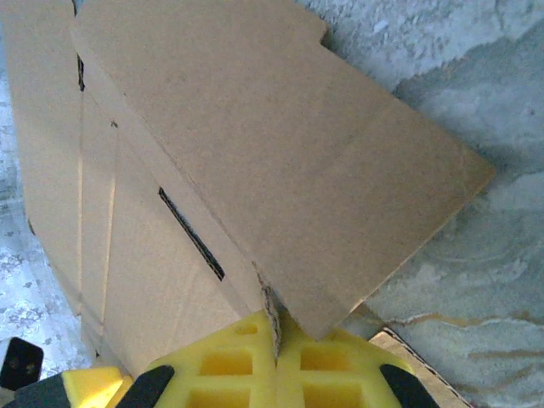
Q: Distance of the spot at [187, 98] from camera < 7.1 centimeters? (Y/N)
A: N
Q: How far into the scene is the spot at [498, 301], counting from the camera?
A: Approximately 7.0 centimeters
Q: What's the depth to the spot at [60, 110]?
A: Approximately 23.7 centimeters
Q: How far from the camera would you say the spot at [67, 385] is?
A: Approximately 23.6 centimeters
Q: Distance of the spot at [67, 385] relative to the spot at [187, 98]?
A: Approximately 24.4 centimeters
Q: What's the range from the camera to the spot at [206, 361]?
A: Approximately 6.9 centimeters
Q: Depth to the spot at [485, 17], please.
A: Approximately 6.1 centimeters
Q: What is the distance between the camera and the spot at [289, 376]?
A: Approximately 6.1 centimeters
